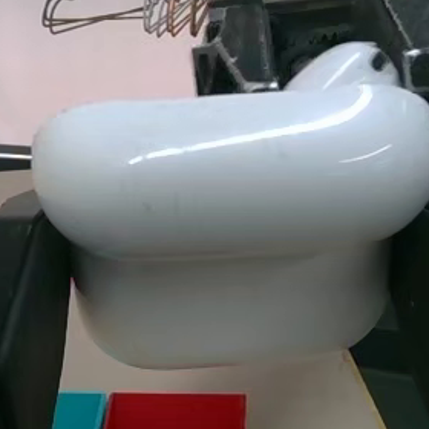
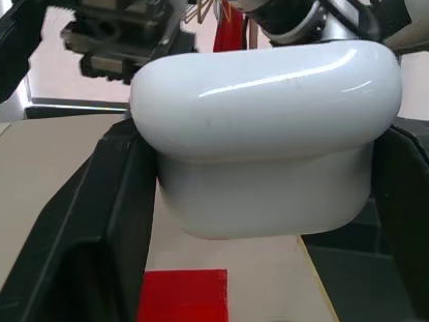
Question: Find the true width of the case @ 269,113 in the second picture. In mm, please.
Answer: 45

